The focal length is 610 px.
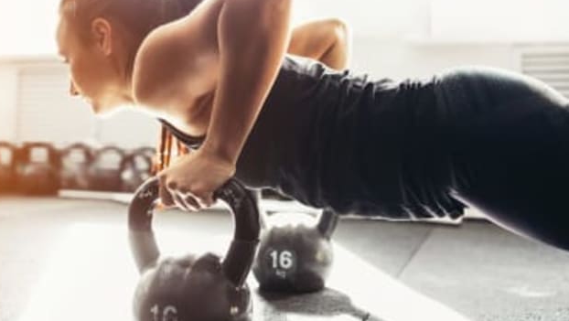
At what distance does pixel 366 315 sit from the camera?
124 cm

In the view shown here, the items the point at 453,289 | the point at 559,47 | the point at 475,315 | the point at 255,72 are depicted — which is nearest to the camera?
the point at 255,72

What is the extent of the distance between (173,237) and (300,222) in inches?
39.8

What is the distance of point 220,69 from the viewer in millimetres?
815

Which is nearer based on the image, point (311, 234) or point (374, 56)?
point (311, 234)

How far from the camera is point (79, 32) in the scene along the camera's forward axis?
917 millimetres

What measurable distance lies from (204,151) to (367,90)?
0.27m

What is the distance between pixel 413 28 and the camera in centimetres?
291

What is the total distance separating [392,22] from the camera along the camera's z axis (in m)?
2.94

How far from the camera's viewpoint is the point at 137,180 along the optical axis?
10.9 feet

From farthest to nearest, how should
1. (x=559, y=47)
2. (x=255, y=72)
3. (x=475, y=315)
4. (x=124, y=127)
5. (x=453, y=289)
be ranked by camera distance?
1. (x=124, y=127)
2. (x=559, y=47)
3. (x=453, y=289)
4. (x=475, y=315)
5. (x=255, y=72)

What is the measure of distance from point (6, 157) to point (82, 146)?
2.11 ft

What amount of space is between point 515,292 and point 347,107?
83 centimetres

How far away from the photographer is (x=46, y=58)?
147 inches

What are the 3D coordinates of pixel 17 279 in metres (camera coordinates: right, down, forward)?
(-0.69, 0.31, 1.61)

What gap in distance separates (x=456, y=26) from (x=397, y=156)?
2140 millimetres

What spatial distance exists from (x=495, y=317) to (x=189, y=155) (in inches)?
29.1

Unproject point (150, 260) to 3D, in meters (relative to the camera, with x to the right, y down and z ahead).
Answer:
(-0.22, 0.16, 1.00)

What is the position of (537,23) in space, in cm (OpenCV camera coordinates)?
(116, -63, 271)

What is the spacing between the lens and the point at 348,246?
218 cm

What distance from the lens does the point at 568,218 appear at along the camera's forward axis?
818 millimetres

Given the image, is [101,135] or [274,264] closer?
[274,264]

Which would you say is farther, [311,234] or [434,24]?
[434,24]
